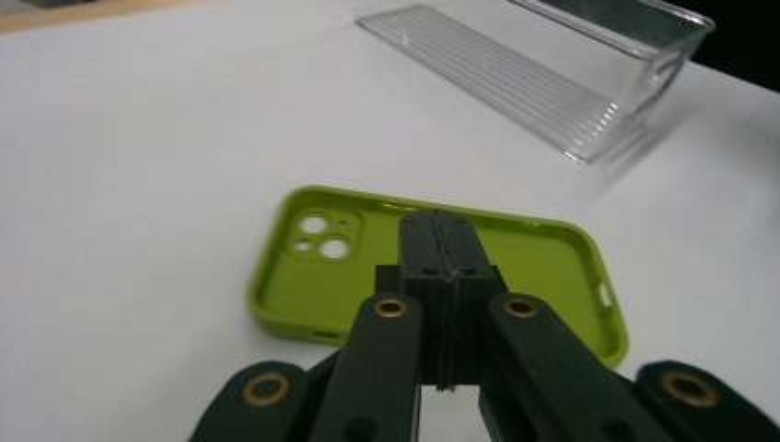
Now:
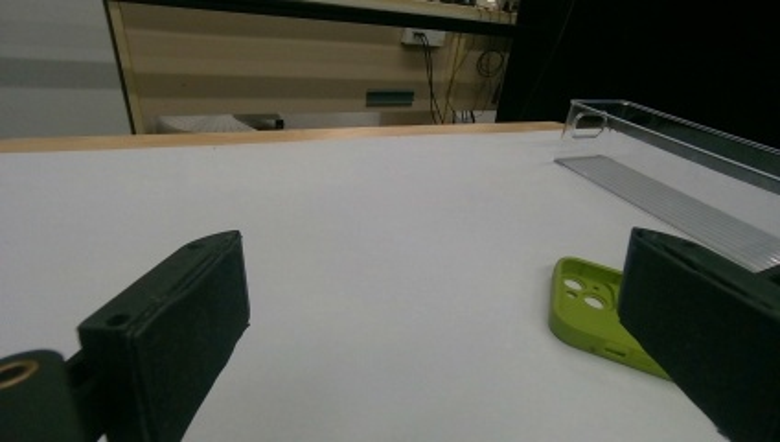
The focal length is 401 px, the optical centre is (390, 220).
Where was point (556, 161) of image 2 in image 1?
[356, 22]
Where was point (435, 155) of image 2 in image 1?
[179, 39]
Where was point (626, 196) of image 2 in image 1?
[432, 62]
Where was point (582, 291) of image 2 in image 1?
[320, 234]
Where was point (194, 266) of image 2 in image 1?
on the gripper
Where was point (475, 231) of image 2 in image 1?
[195, 162]
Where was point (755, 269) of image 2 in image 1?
[557, 143]
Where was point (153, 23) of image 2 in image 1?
out of view
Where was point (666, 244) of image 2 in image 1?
on the gripper
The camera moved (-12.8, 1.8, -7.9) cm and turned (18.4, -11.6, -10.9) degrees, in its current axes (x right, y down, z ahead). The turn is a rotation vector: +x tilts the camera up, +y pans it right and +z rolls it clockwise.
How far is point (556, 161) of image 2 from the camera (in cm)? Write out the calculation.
Same point in image 1: (356, 22)
Lens distortion: small
Without the rotation = (356, 22) rotated by (-18.4, 11.6, 10.9) degrees = (460, 168)
Parallax in x = 460 − 556 = -96 px
Pixels from centre = 460 − 390 = 70 px
Depth = (focal length × move right − pixels from centre × move ahead) / parallax = (401 × (-12.8) − 70 × (-7.9)) / (-96) = (-5132.8 − (-553)) / (-96) = -4579.8 / (-96) = 47.7 cm
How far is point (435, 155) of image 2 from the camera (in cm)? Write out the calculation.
Same point in image 1: (179, 39)
Lens distortion: small
Without the rotation = (179, 39) rotated by (-18.4, 11.6, 10.9) degrees = (308, 162)
Parallax in x = 308 − 435 = -127 px
Pixels from centre = 308 − 390 = -82 px
Depth = (focal length × move right − pixels from centre × move ahead) / parallax = (401 × (-12.8) − (-82) × (-7.9)) / (-127) = (-5132.8 − 647.8) / (-127) = -5780.6 / (-127) = 45.5 cm
